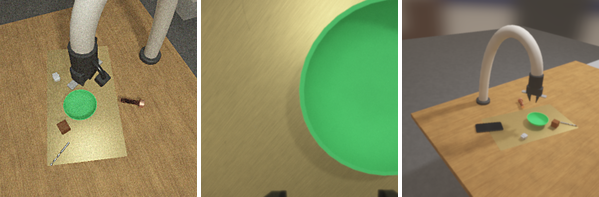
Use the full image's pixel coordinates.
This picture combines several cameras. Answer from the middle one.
> Please tell me the depth of the bowl at (394, 84) as seen from the camera.
A. 16 inches
B. 8 inches
C. 4 inches
D. 2 inches
B.
> Which lies at a shorter distance from the camera: the spot at pixel (302, 21) or the spot at pixel (327, 157)?
A. the spot at pixel (302, 21)
B. the spot at pixel (327, 157)
A.
> Estimate the camera's range to the spot at pixel (349, 29).
A. 3 inches
B. 7 inches
B.
> Compute the depth of the spot at pixel (238, 176) in camera coordinates.
A. 5 inches
B. 9 inches
C. 19 inches
D. 40 inches
B.
> distance from camera to the spot at pixel (354, 164)?
A. 4 inches
B. 8 inches
C. 14 inches
B.
